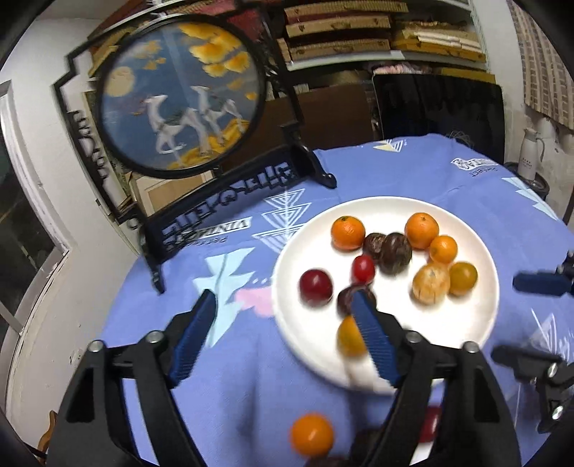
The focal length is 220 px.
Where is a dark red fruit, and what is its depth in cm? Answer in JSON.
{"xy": [315, 284], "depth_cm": 21.1}
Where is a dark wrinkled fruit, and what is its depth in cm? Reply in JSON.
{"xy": [395, 258], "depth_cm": 21.5}
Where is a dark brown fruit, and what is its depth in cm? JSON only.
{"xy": [373, 240], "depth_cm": 24.5}
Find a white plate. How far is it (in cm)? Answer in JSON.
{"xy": [455, 322], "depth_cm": 15.8}
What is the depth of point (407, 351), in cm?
6.4
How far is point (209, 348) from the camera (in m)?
0.225
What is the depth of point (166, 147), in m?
0.305
